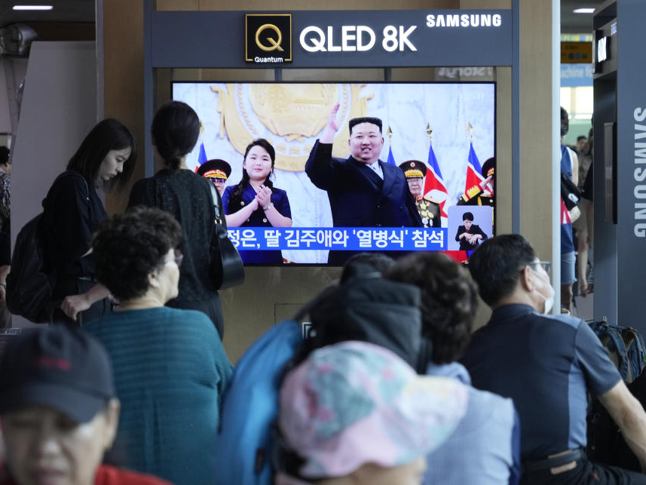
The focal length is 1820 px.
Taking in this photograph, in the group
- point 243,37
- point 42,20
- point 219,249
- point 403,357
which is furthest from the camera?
point 42,20

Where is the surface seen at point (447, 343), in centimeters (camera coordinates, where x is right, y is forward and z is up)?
(22, 327, -18)

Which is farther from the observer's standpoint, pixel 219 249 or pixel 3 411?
pixel 219 249

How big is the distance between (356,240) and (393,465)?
7.71 m

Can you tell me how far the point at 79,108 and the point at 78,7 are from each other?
1436 centimetres

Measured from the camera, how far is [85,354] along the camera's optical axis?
92.6 inches

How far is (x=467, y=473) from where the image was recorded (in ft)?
12.3

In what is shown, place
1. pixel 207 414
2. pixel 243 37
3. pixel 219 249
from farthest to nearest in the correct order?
pixel 243 37, pixel 219 249, pixel 207 414

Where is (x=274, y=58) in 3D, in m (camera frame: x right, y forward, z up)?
(-0.26, 9.83, 0.99)

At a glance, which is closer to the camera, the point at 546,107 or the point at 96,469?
the point at 96,469

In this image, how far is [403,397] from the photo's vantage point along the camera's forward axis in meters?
2.34

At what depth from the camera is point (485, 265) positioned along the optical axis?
528cm

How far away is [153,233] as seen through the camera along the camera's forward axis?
448cm

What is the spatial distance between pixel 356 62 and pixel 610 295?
228 cm

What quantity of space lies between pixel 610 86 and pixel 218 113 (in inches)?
93.6

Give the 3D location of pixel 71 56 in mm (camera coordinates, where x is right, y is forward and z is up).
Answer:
(-1517, 11016, 1121)

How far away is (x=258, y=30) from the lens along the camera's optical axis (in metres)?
9.80

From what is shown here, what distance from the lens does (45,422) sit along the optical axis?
2312 millimetres

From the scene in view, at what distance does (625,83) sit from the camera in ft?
31.4

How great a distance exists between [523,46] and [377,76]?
34.2 inches

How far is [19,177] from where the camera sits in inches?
431

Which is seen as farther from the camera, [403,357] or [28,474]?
[403,357]

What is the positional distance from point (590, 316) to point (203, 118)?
27.0 feet
